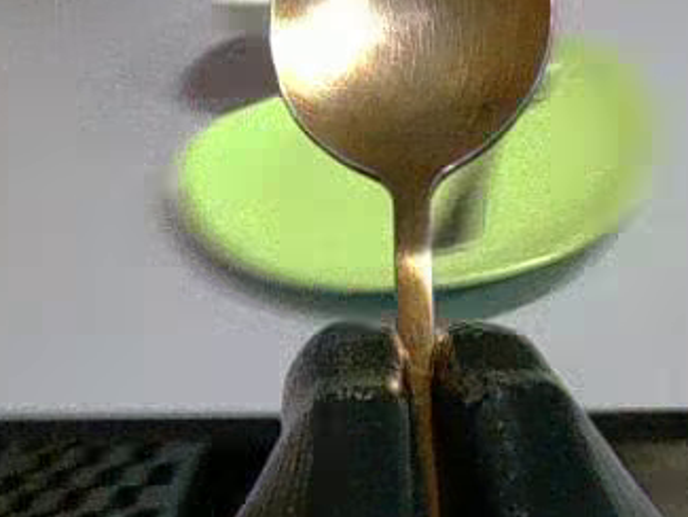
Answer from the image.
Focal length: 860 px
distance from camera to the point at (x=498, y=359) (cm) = 8.4
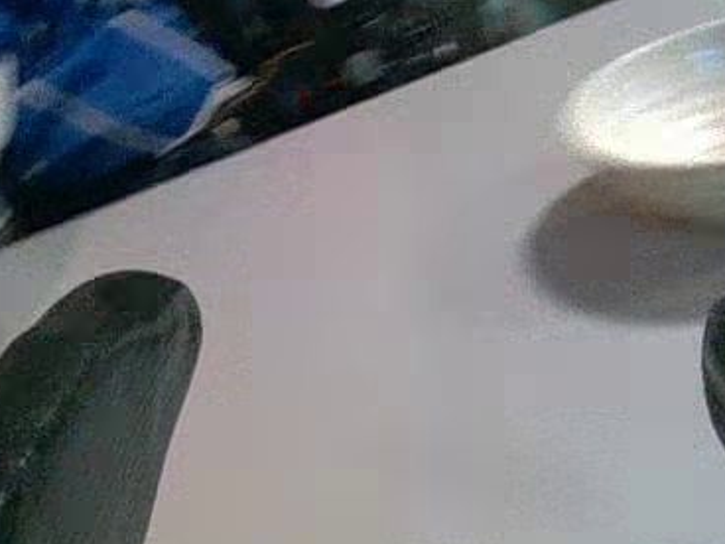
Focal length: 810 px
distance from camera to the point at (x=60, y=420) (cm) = 6.7
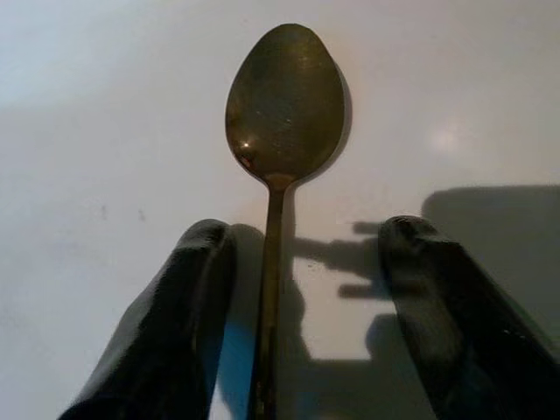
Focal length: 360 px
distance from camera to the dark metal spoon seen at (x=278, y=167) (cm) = 11.0
